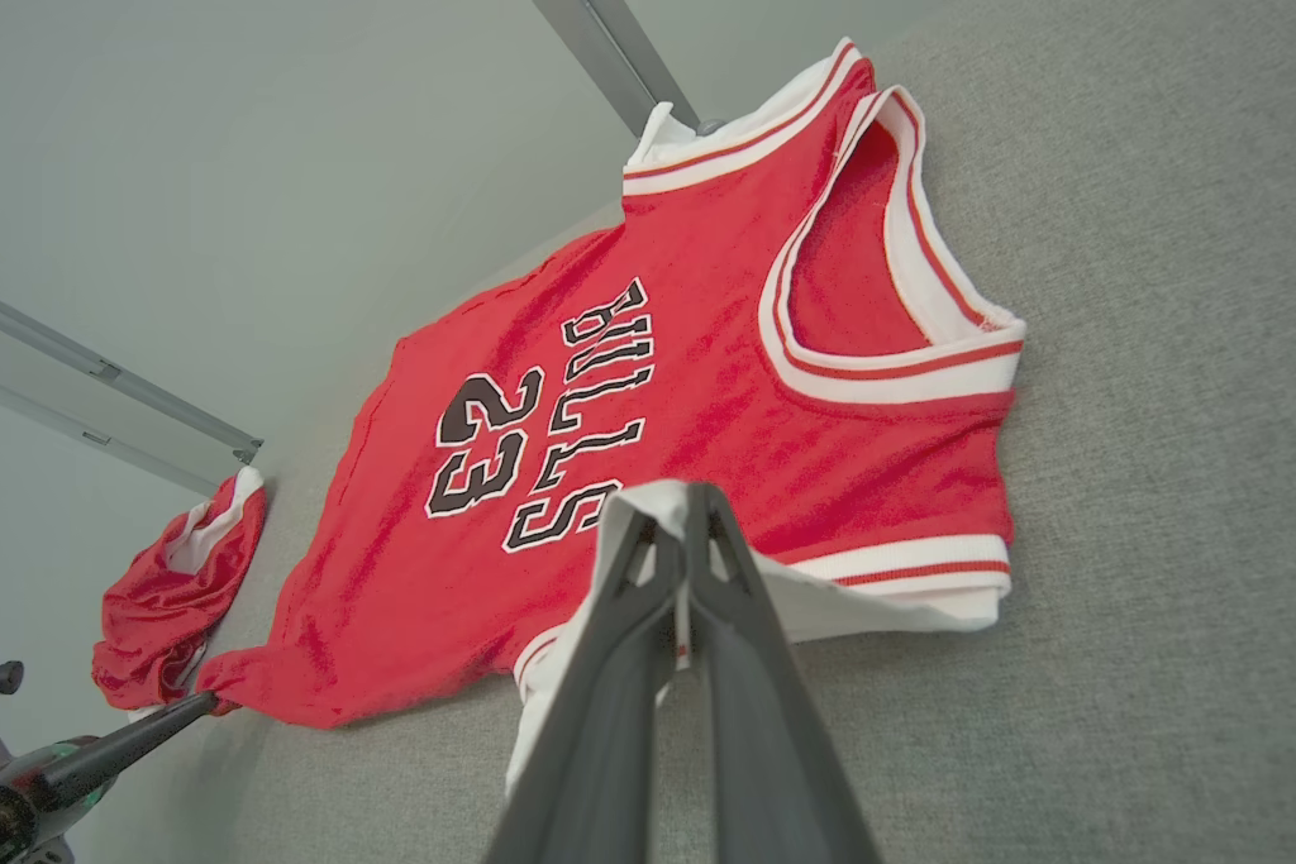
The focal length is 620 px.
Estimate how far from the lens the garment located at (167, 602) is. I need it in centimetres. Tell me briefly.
Measured from the camera, the garment located at (167, 602) is 45.7 centimetres away.
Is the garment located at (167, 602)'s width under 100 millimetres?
Yep.
